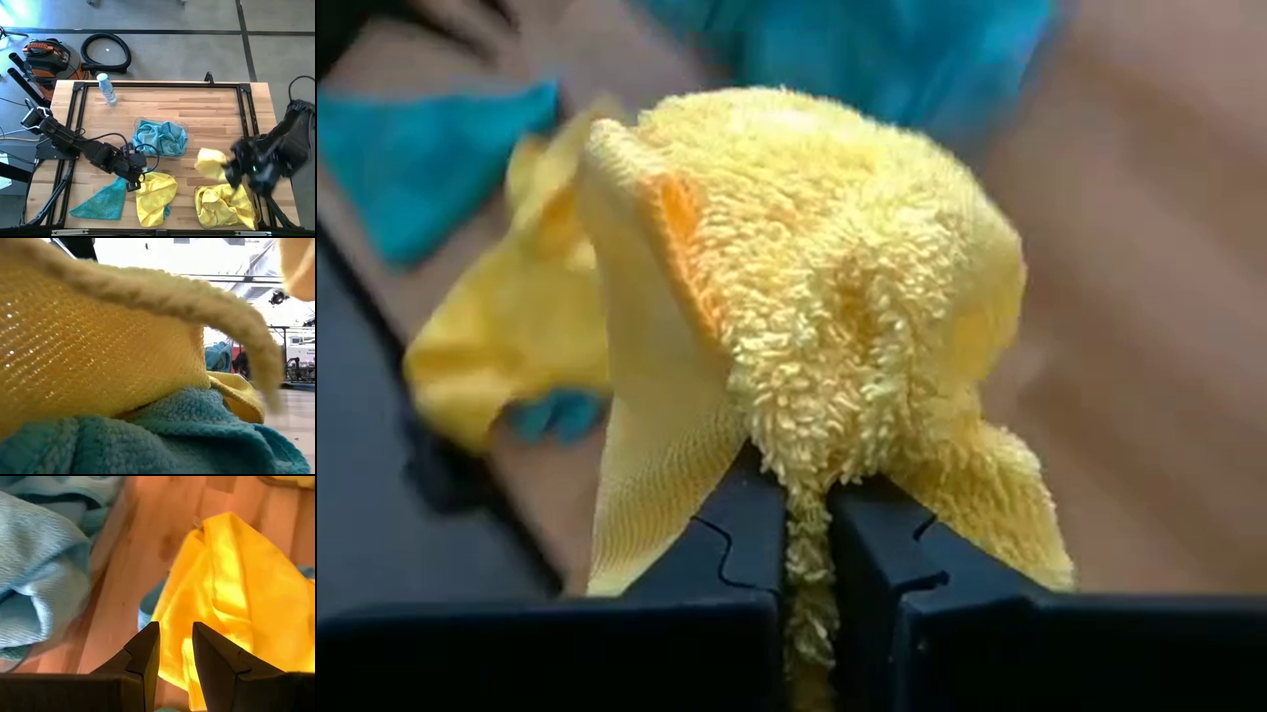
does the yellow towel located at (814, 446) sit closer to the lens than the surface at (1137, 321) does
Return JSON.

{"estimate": true}

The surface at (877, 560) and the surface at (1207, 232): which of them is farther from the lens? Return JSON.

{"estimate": "surface at (1207, 232)"}

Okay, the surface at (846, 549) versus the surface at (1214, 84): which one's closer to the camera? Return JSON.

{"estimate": "surface at (846, 549)"}

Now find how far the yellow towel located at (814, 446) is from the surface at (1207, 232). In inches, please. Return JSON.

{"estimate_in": 14.4}

